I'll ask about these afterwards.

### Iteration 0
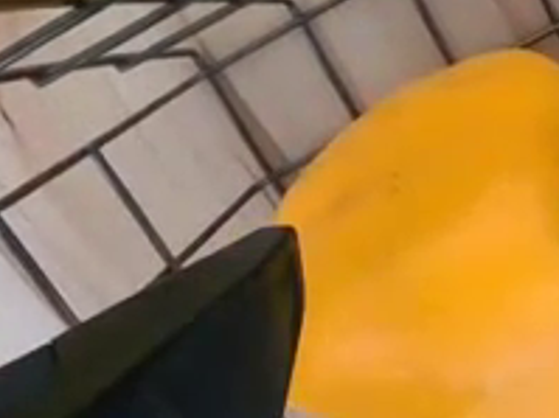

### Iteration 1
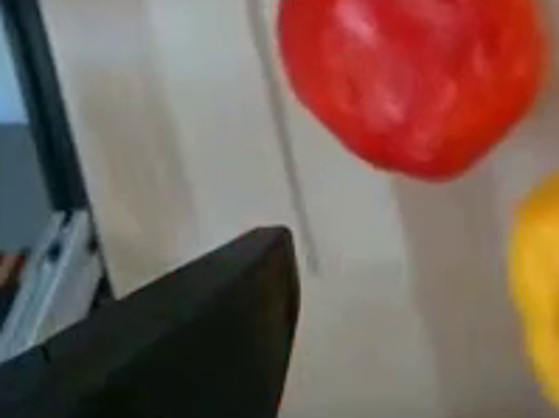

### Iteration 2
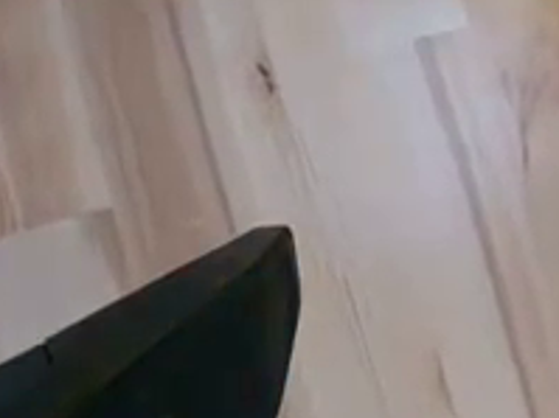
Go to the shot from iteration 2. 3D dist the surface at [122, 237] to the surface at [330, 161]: 7 centimeters
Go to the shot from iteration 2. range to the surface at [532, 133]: 31 centimeters
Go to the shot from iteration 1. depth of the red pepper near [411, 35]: 24 centimeters
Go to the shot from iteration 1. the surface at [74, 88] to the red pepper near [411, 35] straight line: 19 centimeters
